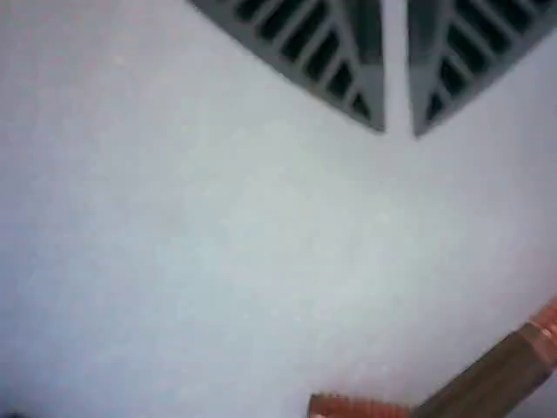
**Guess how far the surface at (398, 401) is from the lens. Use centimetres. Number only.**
15.0

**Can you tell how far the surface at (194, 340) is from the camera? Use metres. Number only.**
0.162

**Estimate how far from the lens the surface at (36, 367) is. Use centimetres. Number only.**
16.7

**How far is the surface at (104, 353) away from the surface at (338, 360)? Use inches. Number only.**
3.8

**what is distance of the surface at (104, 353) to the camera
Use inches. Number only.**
6.5

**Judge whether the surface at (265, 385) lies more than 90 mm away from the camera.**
yes

